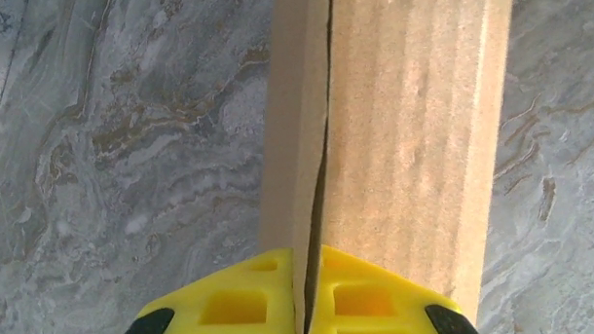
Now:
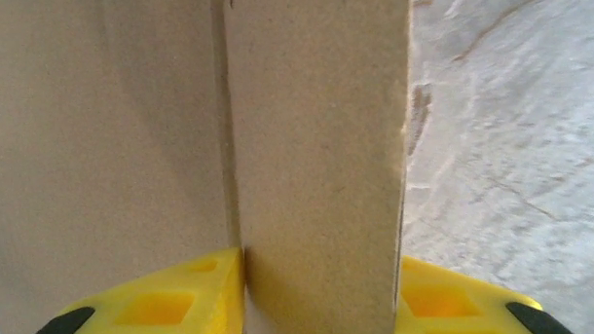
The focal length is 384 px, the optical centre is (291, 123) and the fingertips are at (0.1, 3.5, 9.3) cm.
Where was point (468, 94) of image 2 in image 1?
[579, 182]
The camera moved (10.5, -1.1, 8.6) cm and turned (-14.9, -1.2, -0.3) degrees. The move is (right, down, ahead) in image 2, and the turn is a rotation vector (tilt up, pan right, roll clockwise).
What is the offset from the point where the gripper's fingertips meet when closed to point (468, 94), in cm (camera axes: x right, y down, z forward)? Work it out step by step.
In image 1: (579, 182)
Lens distortion: small
With the camera's turn undone = (579, 182) rotated by (14.9, 1.2, 0.3) degrees = (590, 83)
Disparity in x = 590 - 468 = 122 px
Pixels from centre = 590 - 291 = 299 px
Depth = (focal length * move right - pixels from centre * move ahead) / disparity = (384 * 10.5 - 299 * 8.6) / 122 = (4032 - 2571.4) / 122 = 1460.6 / 122 = 12.0 cm
Right of the camera = (x - centre x) * depth / focal length = (468 - 291) * 12.0 / 384 = 5.5 cm
Down from the camera = (y - centre y) * depth / focal length = (94 - 123) * 12.0 / 384 = -0.9 cm
Offset = (right, down, depth) - fingertips = (5.5, -0.9, 12.0) - (0.1, 3.5, 9.3) = (5.4, -4.4, 2.7) cm
Is that point where the fingertips would close? no
